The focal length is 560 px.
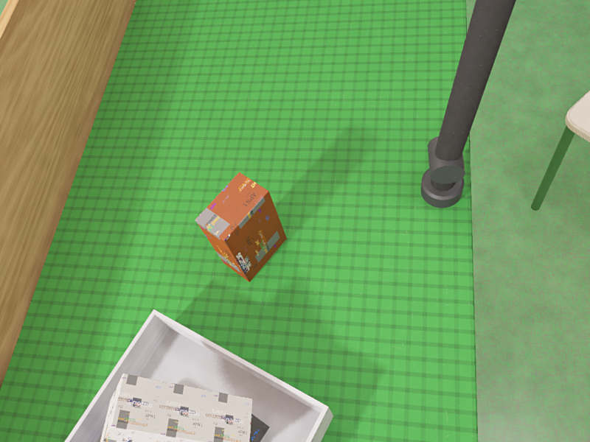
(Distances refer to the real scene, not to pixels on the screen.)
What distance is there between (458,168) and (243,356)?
1.429 ft

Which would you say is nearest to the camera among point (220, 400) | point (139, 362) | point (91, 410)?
point (220, 400)

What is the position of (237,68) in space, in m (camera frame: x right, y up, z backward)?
(-0.118, 0.316, -1.154)

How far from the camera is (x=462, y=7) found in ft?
3.728

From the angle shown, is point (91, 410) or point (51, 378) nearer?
point (91, 410)

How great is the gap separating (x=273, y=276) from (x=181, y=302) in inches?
6.30

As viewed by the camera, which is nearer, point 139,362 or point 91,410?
point 91,410

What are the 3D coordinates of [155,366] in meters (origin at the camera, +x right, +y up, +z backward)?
(-0.218, -0.229, -0.877)

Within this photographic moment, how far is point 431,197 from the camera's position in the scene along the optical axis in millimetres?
912

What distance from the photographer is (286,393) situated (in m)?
0.827

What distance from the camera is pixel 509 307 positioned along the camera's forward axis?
1.673 m

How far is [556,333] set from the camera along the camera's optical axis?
5.308 ft

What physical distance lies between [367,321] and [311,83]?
49.7 cm

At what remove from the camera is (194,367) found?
86.7 centimetres

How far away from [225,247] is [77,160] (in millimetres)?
468

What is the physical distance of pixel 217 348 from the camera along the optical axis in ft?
2.628

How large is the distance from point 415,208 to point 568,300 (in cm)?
97.4

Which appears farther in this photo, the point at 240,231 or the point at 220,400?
the point at 240,231

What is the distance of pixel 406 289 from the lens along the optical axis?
34.50 inches

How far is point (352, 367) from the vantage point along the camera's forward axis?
2.733ft

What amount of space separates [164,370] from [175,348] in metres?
0.037

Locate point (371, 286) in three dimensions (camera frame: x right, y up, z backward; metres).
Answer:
(0.121, -0.104, -0.888)

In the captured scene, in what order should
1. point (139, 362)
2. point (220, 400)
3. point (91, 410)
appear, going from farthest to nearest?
point (139, 362)
point (91, 410)
point (220, 400)
